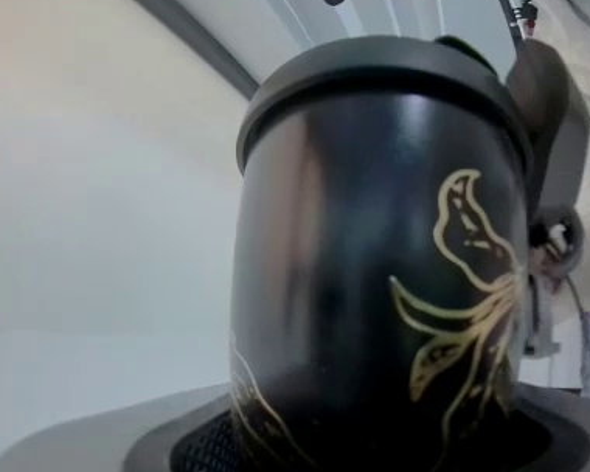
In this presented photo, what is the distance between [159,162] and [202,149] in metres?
0.203

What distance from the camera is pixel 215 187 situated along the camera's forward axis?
1.048 m

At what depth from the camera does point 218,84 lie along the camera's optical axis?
1027mm

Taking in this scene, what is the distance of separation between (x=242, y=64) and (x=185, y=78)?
0.310 meters

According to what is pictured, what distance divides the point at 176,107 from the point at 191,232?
0.489 meters

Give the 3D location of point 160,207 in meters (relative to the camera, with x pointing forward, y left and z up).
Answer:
(0.856, 0.491, 0.108)

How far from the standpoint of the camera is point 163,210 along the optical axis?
2.837ft

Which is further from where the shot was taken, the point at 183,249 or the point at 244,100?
the point at 244,100

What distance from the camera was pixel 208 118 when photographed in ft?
3.309

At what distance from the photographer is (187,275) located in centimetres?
92.8

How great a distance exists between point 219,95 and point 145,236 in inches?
27.29

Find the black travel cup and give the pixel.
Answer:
(362, 329)

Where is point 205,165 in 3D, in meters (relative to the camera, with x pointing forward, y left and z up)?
(1.009, 0.382, 0.297)

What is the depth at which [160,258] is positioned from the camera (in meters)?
0.850

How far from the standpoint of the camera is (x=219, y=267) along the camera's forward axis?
1.055m

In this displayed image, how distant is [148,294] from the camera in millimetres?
798
